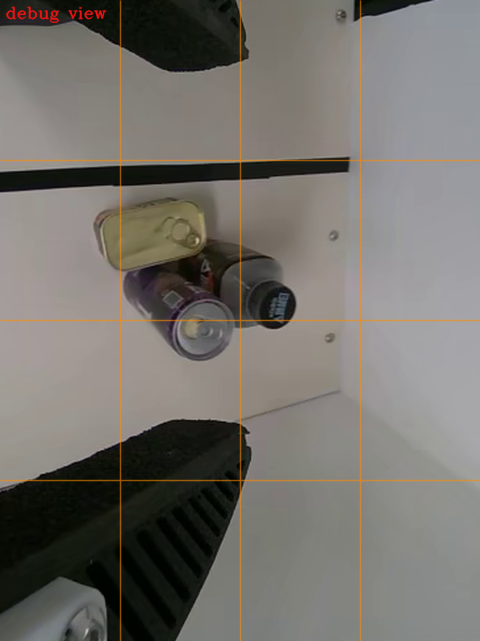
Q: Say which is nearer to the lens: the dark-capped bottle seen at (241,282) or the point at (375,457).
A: dark-capped bottle seen at (241,282)
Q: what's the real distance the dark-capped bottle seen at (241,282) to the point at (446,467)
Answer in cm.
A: 32.0
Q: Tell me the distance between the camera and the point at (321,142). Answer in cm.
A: 60.3
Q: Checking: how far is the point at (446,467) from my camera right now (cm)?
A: 57.1
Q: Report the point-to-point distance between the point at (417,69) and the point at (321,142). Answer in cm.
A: 13.8
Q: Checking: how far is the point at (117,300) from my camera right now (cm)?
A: 55.3
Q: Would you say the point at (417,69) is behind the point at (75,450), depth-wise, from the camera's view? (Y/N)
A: N
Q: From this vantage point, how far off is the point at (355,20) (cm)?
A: 56.9
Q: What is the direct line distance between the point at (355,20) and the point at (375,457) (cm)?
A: 50.6
